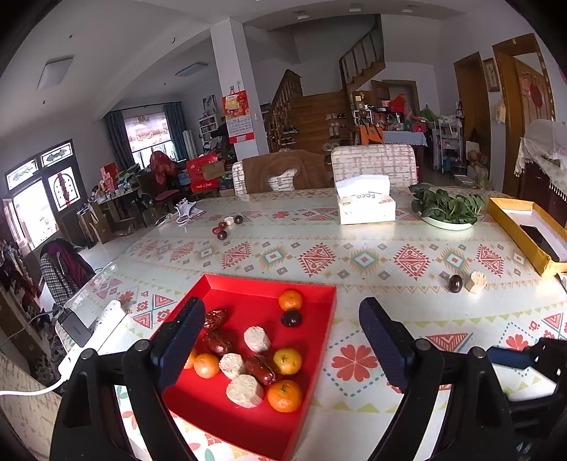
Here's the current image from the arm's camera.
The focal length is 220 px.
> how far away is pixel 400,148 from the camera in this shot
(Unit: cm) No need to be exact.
84 cm
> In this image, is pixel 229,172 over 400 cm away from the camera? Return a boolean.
false
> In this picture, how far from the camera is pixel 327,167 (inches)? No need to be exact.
38 in
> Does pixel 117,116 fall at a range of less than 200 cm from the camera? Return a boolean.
false
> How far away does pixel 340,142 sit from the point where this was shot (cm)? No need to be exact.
316 cm
